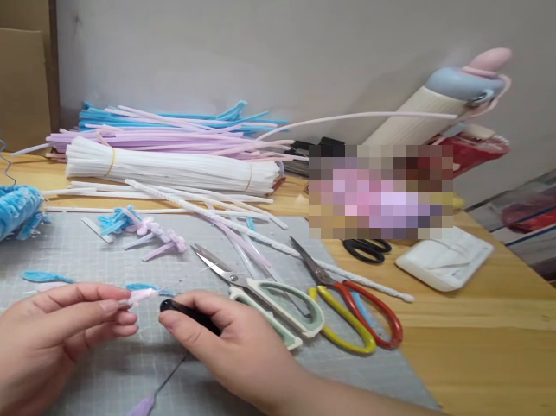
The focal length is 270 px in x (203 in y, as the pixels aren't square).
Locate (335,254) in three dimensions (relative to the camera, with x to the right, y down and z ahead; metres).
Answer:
(0.073, 0.086, 0.441)

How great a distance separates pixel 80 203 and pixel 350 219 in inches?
15.73

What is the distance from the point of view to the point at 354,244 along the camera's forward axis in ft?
1.468

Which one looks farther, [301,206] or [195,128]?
[301,206]

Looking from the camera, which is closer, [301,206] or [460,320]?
[460,320]

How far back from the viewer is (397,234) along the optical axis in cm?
49.4

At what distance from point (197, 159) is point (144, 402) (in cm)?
36.6

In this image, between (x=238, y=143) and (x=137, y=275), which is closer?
(x=137, y=275)

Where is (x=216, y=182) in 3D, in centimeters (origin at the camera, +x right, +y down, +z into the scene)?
(-8.1, -5.1, 40.0)

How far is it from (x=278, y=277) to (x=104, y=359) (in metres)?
0.220

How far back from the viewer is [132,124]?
0.405m

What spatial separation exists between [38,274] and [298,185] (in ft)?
1.452

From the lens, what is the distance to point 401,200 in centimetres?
50.0

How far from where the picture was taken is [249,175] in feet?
1.378

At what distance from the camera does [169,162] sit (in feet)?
1.210

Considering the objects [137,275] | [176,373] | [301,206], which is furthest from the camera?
[301,206]

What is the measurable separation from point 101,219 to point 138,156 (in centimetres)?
13.5

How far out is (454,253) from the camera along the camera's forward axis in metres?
0.481

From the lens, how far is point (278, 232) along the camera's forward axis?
1.358 feet

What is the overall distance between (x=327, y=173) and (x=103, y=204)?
1.163 feet

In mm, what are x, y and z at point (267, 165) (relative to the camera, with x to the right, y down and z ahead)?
(-17, -79, 436)

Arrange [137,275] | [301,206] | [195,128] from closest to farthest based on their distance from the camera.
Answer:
[137,275]
[195,128]
[301,206]

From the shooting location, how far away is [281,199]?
0.498 metres
